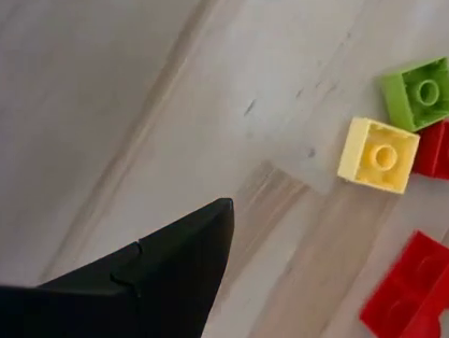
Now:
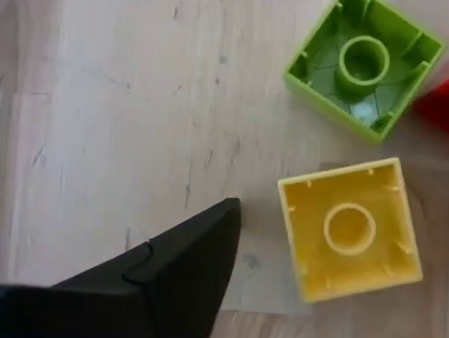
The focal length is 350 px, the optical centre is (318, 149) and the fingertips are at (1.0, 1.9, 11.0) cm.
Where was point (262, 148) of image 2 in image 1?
[346, 95]
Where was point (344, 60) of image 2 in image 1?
[420, 88]
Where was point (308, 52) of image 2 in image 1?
[406, 74]
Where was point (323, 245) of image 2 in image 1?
[369, 159]
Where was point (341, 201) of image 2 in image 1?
[387, 143]
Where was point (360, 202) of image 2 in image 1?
[395, 148]
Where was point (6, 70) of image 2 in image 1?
out of view
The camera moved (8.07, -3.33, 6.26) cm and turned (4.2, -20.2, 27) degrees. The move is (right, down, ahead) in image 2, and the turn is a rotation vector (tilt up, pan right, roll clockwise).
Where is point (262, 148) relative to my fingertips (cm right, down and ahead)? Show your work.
Match in image 1: (346, 95)
Lens distortion: small
Corrected for the turn = (346, 95) rotated by (-4.2, 20.2, -27) degrees = (449, 80)
Parallax in x = 449 - 262 = 187 px
Pixels from centre = 449 - 318 = 131 px
Depth = (focal length · move right - pixels from centre · move ahead) / parallax = (350 · 8.07 - 131 · 6.26) / 187 = (2824.5 - 820.06) / 187 = 2004.44 / 187 = 10.7 cm
Right of the camera = (x - centre x) · depth / focal length = (262 - 318) · 10.7 / 350 = -1.7 cm
Down from the camera = (y - centre y) · depth / focal length = (148 - 149) · 10.7 / 350 = 0.0 cm
From the fingertips = (right, down, depth) - fingertips = (-1.7, 0.0, 10.7) - (1.0, 1.9, 11.0) = (-2.7, -1.9, -0.3) cm
Between the fingers? no
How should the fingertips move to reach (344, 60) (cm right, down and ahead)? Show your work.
Match in image 1: (420, 88)
Lens distortion: small
Corrected for the turn = (420, 88) rotated by (-4.2, 20.2, -27) degrees = (525, 29)
Parallax in x = 525 - 344 = 181 px
Pixels from centre = 525 - 318 = 207 px
Depth = (focal length · move right - pixels from centre · move ahead) / parallax = (350 · 8.07 - 207 · 6.26) / 181 = (2824.5 - 1295.82) / 181 = 1528.68 / 181 = 8.4 cm
Right of the camera = (x - centre x) · depth / focal length = (344 - 318) · 8.4 / 350 = 0.6 cm
Down from the camera = (y - centre y) · depth / focal length = (60 - 149) · 8.4 / 350 = -2.1 cm
From the fingertips = (right, down, depth) - fingertips = (0.6, -2.1, 8.4) - (1.0, 1.9, 11.0) = (-0.4, -4.0, -2.6) cm
Between the fingers? no
